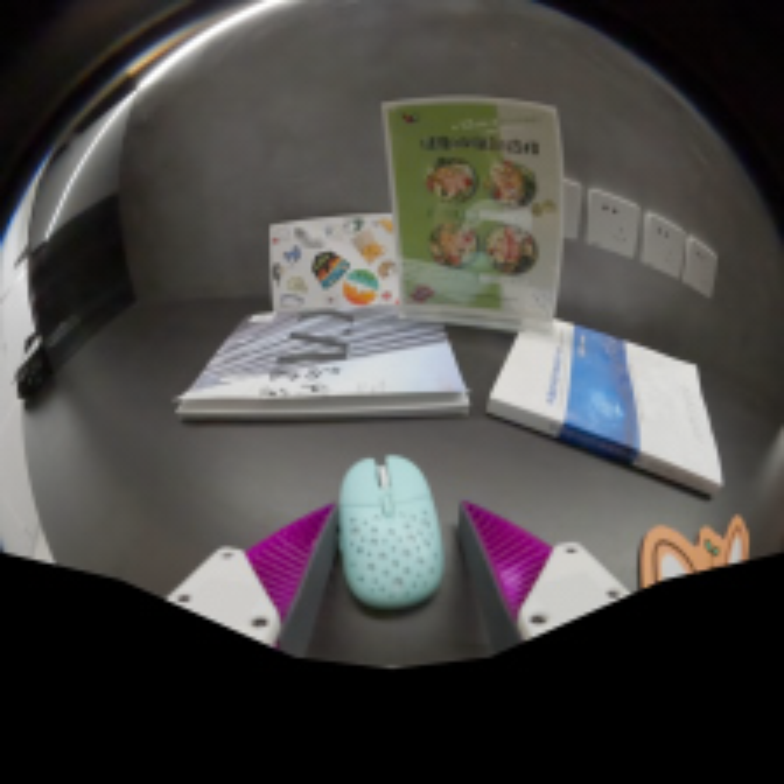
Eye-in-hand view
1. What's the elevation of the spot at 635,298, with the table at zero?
3.3 inches
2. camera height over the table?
7.5 inches
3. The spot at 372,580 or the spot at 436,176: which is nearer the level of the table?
the spot at 372,580
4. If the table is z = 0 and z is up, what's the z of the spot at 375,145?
10.5 inches
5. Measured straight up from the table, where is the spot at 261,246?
4.2 inches
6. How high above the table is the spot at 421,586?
1.6 inches
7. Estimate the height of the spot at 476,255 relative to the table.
4.3 inches
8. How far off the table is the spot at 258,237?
4.9 inches
